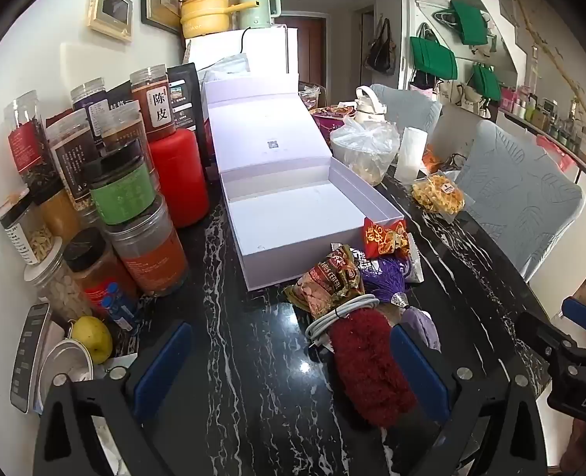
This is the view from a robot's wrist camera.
Not the pixel distance, the real one: how far is pixel (457, 359) from pixel (423, 268)? Round it.
6 in.

How far is the brown packet at (329, 281) from where the picture was taken? Round it. Answer 'None' if you can't see it.
9 in.

Identify whichever of pixel (290, 391) and the jar at (154, 106) lies farther from the camera. Answer 'None' if you can't see it.
The jar at (154, 106).

Is there a red-and-gold packet in view? Reply YES or NO.
YES.

What is the direct line distance between pixel (237, 339) and pixel (359, 283)? Round it.
5 in.

Point to an open white box. Answer 'None' if you can't see it.
(290, 219)

